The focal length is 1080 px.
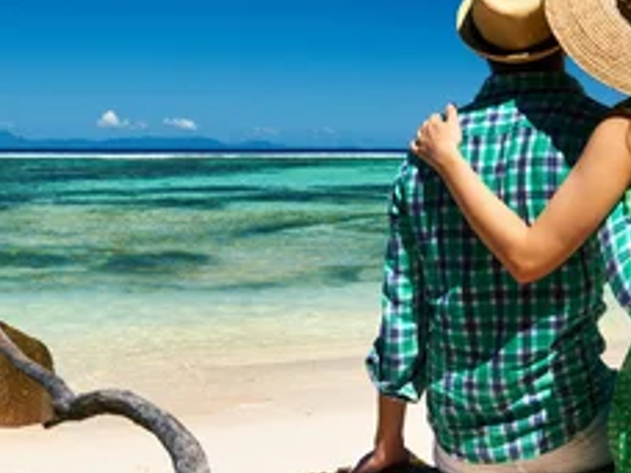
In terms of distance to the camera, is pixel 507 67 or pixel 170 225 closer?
pixel 507 67

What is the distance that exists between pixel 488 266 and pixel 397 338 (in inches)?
11.4

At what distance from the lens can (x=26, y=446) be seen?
6.23 m

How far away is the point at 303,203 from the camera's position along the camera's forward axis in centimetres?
3224

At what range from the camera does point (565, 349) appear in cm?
229

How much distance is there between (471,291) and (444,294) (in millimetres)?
76

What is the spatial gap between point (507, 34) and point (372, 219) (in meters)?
22.8

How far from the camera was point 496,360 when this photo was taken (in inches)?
89.8

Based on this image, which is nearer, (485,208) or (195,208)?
(485,208)

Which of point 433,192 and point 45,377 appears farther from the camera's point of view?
point 45,377

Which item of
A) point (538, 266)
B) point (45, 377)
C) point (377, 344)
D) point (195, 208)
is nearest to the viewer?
point (538, 266)

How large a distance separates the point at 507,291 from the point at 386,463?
0.58 m

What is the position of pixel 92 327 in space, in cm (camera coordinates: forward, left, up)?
(1099, 221, -91)

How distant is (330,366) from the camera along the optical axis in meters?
8.89

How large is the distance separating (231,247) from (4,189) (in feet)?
73.0

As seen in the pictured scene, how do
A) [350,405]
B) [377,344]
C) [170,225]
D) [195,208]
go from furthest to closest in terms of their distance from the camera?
[195,208] → [170,225] → [350,405] → [377,344]

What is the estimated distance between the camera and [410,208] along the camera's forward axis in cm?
235

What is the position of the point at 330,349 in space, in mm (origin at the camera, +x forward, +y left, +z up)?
(9717, -148, -1023)

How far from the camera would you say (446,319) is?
2.34 m

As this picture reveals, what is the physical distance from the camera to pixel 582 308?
89.2 inches

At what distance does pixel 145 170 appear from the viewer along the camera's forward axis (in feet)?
208

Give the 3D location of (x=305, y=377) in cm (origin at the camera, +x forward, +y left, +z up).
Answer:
(844, 7, -110)

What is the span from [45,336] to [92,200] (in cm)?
2291
